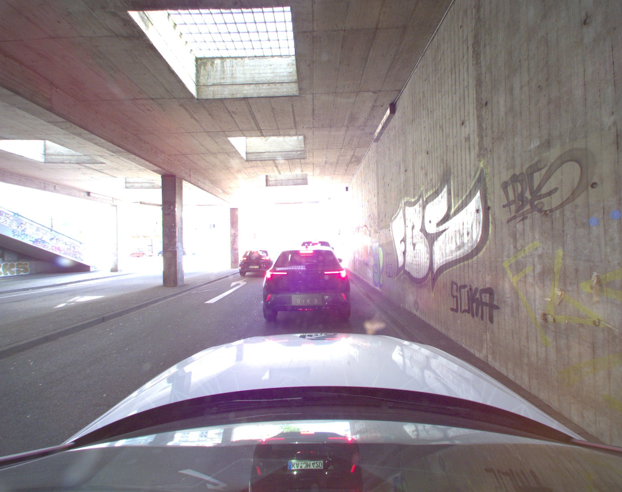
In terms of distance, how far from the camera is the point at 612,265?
1605 millimetres

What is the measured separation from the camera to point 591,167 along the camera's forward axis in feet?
5.64

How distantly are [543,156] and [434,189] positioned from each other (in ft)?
6.06

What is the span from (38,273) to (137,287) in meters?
11.1

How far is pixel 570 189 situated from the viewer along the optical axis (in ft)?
6.11

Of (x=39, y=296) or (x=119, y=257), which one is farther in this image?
(x=119, y=257)

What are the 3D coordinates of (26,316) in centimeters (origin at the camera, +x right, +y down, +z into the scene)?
(-658, 162, 531)

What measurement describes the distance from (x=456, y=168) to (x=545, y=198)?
55.9 inches

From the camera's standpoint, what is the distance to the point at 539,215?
2112 millimetres

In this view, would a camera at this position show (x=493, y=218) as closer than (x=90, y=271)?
Yes

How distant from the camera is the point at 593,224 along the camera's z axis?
5.61ft

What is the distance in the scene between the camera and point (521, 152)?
90.0 inches

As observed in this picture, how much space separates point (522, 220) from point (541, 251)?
1.14 ft

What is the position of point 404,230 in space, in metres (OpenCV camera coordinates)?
(2.01, -0.31, 5.25)

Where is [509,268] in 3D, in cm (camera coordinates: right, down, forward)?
(205, 25, 246)

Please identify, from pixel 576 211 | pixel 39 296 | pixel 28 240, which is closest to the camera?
pixel 576 211

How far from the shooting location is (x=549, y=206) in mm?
2026

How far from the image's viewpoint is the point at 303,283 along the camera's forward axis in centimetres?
454

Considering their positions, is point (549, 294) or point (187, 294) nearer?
point (549, 294)

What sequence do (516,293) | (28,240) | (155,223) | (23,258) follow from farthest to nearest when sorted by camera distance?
(155,223) → (23,258) → (28,240) → (516,293)

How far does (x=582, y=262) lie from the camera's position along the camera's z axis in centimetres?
179

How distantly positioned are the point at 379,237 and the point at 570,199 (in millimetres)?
5313

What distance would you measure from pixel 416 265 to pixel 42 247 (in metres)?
19.0
